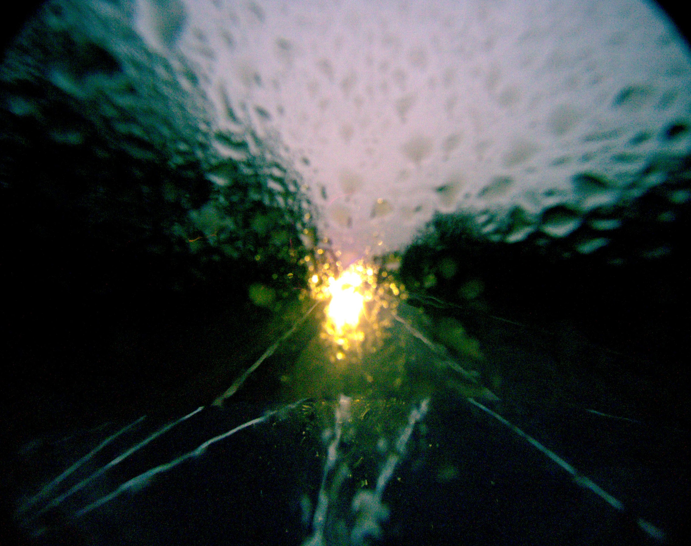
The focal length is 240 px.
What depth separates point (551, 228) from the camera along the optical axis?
26.3 m

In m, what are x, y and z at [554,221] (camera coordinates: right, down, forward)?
(24.04, -6.22, 28.10)

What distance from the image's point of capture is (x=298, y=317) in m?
9.90

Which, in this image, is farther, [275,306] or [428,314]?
[275,306]

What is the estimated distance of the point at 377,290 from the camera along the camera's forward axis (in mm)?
23234

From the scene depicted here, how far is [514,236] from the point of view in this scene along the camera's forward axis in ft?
78.5

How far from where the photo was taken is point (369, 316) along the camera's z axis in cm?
934

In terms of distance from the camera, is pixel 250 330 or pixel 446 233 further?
pixel 446 233

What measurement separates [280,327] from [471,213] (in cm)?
3170

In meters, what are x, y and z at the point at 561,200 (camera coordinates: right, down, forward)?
(24.09, -8.42, 27.18)

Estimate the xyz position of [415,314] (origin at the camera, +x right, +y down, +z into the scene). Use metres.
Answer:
(2.71, 1.53, 9.60)

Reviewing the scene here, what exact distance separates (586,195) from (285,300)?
32930 mm

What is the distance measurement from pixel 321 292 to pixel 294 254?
19890 millimetres

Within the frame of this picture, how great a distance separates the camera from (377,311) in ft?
34.4

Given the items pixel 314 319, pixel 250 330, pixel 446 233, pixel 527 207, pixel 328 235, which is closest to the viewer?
pixel 250 330

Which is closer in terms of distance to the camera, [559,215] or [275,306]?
[275,306]

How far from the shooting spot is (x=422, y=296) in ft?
57.9

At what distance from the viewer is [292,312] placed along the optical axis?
11.5 metres

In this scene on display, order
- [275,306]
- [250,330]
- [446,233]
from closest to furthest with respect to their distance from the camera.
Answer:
[250,330], [275,306], [446,233]

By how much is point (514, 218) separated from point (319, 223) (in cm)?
2900

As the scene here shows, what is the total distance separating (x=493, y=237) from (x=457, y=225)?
4.60m

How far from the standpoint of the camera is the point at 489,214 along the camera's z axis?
81.0 ft

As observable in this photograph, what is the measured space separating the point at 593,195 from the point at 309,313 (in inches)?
1568
